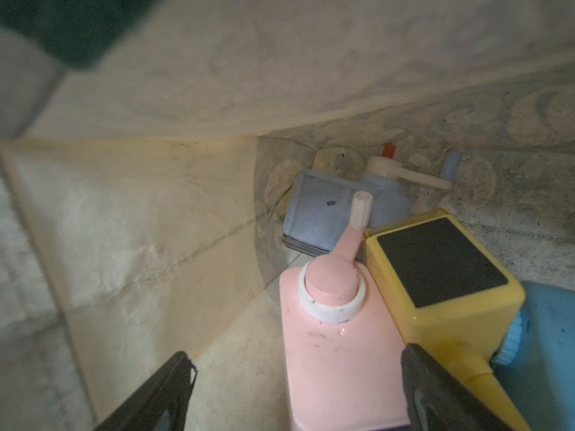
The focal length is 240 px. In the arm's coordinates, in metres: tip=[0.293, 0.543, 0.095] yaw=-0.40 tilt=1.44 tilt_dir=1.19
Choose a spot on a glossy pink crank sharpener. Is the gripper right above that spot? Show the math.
Glossy pink crank sharpener: pixel (343, 342)
Where the gripper would land: (285, 389)
Offset right in the image ≈ 0.030 m
Offset up in the image ≈ 0.019 m
Image right, in the arm's axes = (cos(yaw), sin(yaw)) = (cos(-0.40), sin(-0.40)) = (0.921, -0.389)
Image up, in the arm's axes = (-sin(yaw), cos(yaw)) = (0.389, 0.921)
Move = offset right * image right + offset up * image up = 0.030 * (0.921, -0.389) + 0.019 * (0.389, 0.921) = (0.035, 0.006) m
Goal = tip + move = (0.293, 0.543) + (0.035, 0.006) = (0.328, 0.549) m
Length of the move = sqrt(0.035^2 + 0.006^2) = 0.036 m
Lined up (within 0.02 m)? 0.036 >= 0.02, so no
